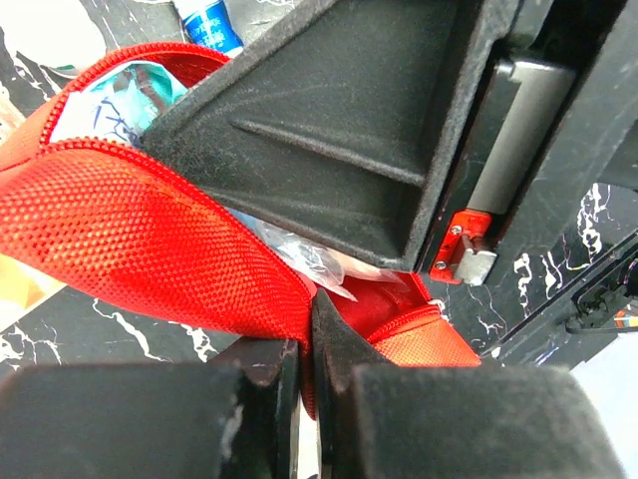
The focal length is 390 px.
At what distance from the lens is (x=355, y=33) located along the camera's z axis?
7.8cm

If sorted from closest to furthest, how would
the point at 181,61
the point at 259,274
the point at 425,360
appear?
1. the point at 259,274
2. the point at 181,61
3. the point at 425,360

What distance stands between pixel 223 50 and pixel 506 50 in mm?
271

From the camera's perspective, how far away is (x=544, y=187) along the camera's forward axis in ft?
0.23

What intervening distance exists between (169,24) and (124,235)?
29.4 centimetres

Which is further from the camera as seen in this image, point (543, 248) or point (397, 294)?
point (397, 294)

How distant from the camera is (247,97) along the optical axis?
0.09 metres

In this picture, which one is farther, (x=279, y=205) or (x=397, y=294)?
(x=397, y=294)

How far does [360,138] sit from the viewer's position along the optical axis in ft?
0.29

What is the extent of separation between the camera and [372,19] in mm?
76

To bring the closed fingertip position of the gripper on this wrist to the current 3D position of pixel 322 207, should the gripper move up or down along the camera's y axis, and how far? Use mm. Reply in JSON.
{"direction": "up", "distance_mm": 28}

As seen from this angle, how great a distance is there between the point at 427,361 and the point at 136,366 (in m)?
0.13

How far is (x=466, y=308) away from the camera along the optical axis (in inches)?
18.13

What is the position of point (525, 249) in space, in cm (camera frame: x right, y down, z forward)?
(4.3, 0.2, 7.8)

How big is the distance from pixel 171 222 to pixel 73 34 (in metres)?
0.22

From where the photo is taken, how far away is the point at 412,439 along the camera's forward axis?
29mm

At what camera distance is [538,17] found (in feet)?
0.20

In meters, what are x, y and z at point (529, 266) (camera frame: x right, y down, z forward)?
(0.267, 0.030, 0.475)

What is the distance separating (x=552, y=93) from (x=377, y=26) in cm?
3.5

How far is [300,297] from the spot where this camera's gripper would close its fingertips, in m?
0.04

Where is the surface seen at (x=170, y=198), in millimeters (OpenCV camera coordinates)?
(-28, -9, 78)

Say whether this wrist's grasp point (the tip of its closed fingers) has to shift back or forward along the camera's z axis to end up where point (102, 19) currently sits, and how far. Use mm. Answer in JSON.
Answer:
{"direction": "forward", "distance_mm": 138}

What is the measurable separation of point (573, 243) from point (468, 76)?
1.701ft

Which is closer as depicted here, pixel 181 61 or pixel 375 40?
pixel 375 40

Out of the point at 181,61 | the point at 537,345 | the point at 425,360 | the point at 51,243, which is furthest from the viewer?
the point at 537,345

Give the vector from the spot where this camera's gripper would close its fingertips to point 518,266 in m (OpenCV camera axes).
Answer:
(0.252, 0.011, 0.320)

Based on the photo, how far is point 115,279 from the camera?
0.07 meters
